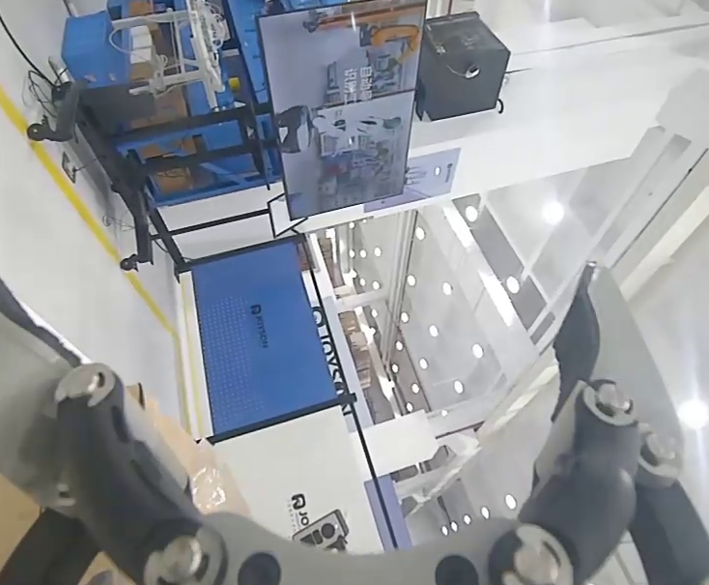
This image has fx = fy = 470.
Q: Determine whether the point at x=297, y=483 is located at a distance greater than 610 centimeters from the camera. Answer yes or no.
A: no
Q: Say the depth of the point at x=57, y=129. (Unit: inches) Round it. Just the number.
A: 74
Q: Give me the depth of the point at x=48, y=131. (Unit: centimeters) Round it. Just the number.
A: 188
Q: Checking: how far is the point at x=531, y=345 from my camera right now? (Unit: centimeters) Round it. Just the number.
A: 666
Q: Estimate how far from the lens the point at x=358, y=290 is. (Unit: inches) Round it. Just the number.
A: 274
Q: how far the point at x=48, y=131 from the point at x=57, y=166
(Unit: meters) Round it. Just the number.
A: 0.23
